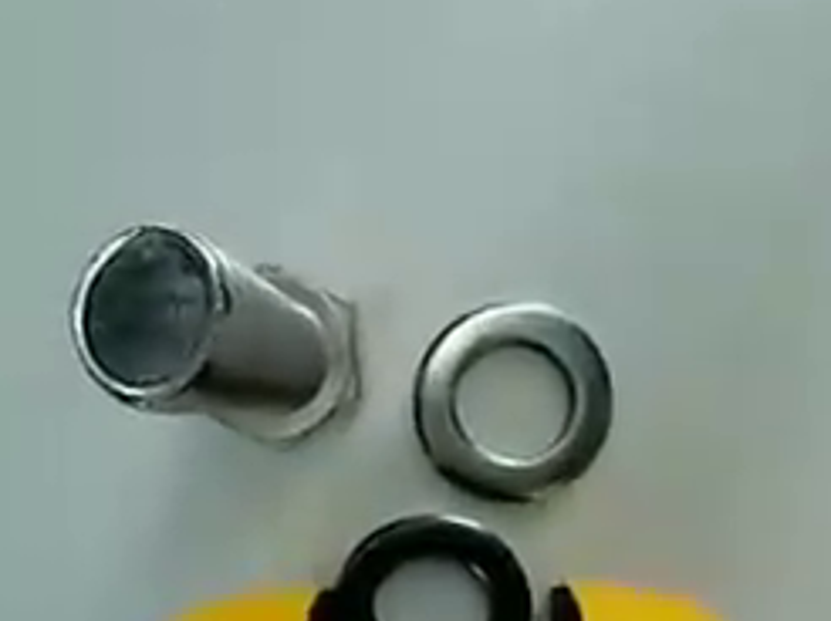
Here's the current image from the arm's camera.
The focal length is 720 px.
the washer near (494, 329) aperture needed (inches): 1.4
